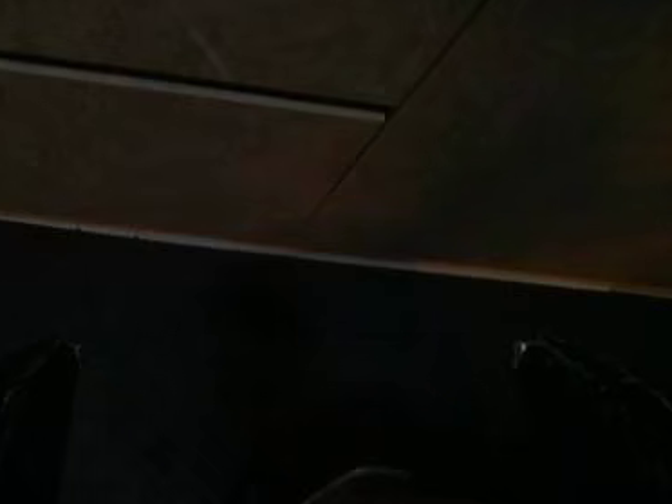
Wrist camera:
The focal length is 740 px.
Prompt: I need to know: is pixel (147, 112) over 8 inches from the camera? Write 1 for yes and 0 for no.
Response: 1

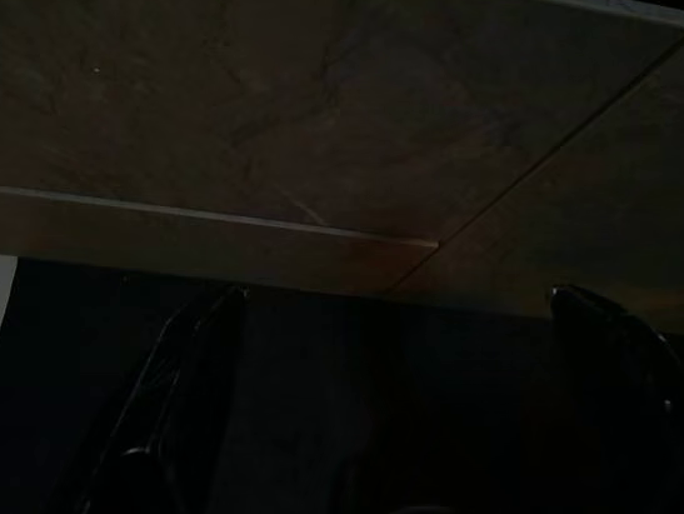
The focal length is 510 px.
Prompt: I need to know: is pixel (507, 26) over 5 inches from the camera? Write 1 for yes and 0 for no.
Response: 1

